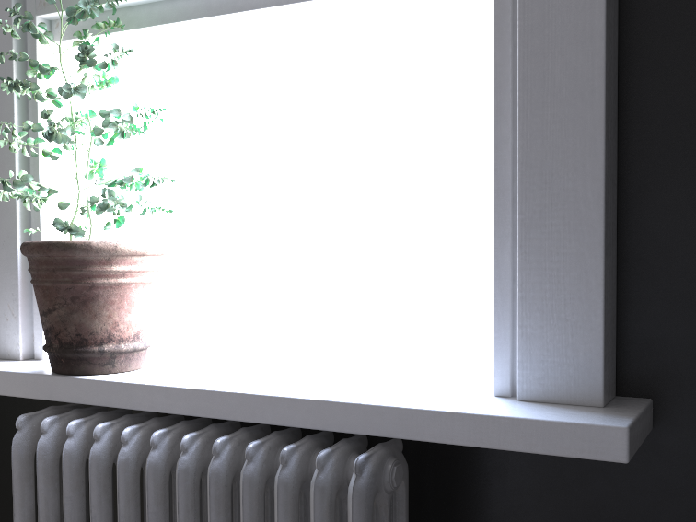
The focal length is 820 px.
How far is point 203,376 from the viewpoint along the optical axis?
6.81 ft

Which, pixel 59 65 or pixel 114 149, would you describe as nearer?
pixel 59 65

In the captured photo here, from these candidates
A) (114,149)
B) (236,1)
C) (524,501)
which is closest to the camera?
(524,501)

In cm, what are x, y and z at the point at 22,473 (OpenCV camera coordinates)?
(-81, 53, 206)

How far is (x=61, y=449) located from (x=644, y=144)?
5.10 ft

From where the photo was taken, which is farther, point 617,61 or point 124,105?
point 124,105

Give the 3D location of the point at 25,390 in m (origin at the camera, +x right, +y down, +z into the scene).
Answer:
(-0.85, 0.34, 2.17)

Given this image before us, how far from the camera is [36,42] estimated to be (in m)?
2.38

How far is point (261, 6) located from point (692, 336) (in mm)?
1294

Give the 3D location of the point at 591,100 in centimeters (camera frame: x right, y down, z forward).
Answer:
(48, -32, 161)

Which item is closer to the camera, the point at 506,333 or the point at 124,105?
the point at 506,333

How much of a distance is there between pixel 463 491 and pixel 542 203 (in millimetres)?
715

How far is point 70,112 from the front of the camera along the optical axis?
2.19 metres

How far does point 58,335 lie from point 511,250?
116 cm

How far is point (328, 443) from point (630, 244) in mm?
789

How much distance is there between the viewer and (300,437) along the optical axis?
6.27ft

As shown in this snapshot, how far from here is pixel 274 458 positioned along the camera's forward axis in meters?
1.78

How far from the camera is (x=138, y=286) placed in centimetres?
213

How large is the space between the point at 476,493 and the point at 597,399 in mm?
432

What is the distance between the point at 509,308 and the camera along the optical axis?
1730mm

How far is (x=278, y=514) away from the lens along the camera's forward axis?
1682mm

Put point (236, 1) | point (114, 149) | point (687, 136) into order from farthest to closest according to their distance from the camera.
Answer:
point (114, 149) > point (236, 1) > point (687, 136)

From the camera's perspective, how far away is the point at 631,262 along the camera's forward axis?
171 cm
